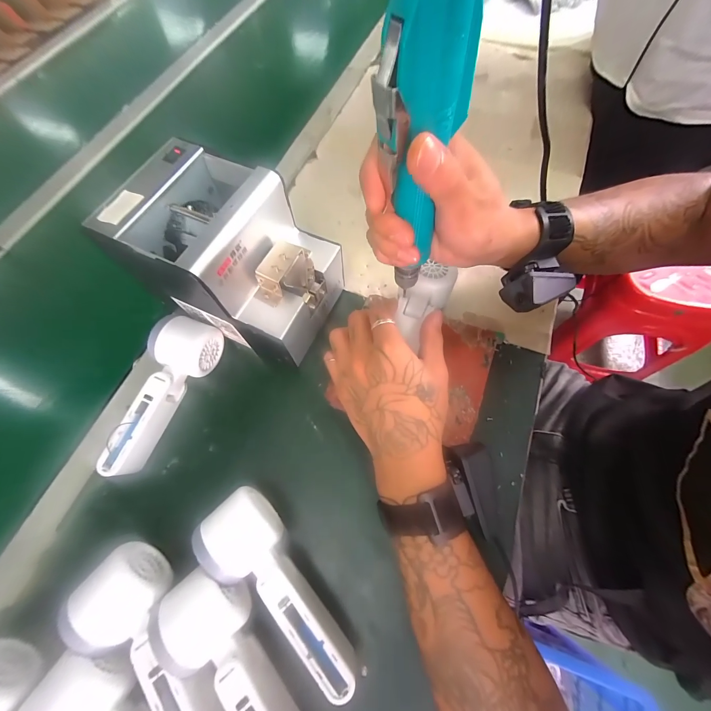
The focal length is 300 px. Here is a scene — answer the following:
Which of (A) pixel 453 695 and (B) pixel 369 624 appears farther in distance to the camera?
(B) pixel 369 624

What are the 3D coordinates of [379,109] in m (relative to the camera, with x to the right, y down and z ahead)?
(0.012, -0.124, 0.153)

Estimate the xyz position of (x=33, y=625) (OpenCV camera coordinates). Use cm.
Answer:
(-26.8, 22.5, 25.3)

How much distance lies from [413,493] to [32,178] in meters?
1.41

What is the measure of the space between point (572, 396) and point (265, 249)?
469mm

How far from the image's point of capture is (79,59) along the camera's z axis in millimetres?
806

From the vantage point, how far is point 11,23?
2.198 feet

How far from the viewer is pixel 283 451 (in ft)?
1.05

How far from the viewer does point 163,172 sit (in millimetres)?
270

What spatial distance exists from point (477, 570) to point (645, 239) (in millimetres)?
323

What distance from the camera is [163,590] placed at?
0.25 metres

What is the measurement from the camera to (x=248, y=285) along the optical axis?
11.74 inches

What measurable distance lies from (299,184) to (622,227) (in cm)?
39.8

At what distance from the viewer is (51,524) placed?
0.29 m

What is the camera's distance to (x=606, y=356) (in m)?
1.07

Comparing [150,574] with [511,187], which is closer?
[150,574]

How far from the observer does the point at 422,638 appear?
211mm

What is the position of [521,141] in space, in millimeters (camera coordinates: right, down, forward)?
(258, -333, 472)

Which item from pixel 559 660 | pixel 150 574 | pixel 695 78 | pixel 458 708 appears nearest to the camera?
pixel 458 708

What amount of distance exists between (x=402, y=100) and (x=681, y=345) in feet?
3.19

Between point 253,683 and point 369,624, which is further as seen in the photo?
point 369,624

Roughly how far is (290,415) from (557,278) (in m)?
0.29

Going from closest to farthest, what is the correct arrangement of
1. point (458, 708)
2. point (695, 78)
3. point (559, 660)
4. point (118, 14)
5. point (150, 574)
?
point (458, 708), point (150, 574), point (695, 78), point (559, 660), point (118, 14)
